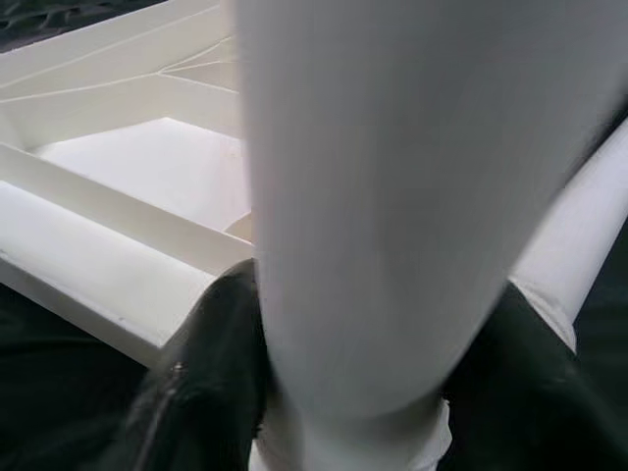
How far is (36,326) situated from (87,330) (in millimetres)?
18

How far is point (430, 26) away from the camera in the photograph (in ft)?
0.150

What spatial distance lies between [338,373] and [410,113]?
0.038 metres

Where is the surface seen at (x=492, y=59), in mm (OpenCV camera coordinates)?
(22, -21, 49)

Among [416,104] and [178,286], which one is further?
[178,286]

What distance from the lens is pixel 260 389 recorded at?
0.202 feet

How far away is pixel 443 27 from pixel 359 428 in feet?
0.194

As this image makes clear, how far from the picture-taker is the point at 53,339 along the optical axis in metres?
0.135

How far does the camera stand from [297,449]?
0.070 meters

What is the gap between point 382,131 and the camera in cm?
5.6

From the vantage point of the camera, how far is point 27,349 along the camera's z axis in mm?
132

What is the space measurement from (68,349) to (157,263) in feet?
0.132

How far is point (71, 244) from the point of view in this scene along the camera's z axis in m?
0.144

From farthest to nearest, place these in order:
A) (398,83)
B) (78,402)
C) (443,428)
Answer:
(78,402)
(443,428)
(398,83)

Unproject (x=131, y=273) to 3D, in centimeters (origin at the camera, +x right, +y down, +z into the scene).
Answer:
(-6.2, 1.5, 13.6)

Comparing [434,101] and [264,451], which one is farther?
[264,451]

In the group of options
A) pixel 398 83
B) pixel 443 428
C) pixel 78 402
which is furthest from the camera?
pixel 78 402

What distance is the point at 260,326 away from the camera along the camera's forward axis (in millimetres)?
63

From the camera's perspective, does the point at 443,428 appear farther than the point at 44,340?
No

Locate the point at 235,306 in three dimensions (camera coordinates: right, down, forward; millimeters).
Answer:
(-12, 12, 62)

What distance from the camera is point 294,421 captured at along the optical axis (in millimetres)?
67

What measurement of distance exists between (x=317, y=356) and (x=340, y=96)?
0.122 ft
